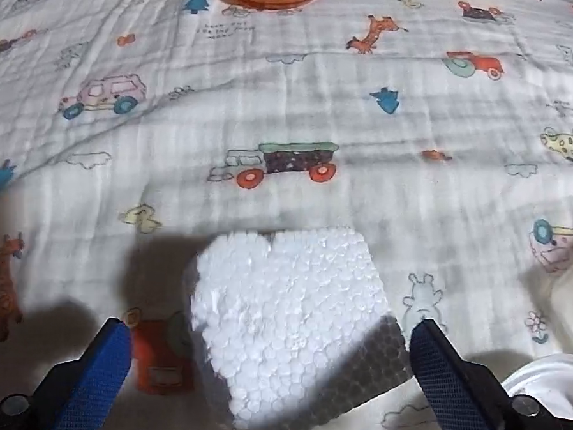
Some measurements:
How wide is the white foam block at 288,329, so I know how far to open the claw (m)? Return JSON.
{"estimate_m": 0.062}

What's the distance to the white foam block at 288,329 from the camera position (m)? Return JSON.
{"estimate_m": 0.113}

